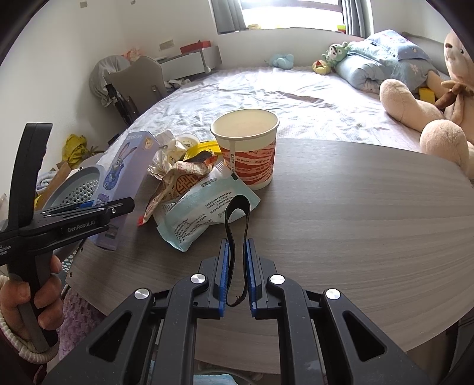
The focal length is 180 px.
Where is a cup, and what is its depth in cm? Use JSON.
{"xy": [247, 160], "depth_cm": 18.0}
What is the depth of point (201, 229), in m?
0.18
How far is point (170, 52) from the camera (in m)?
1.28
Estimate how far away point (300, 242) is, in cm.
16.5
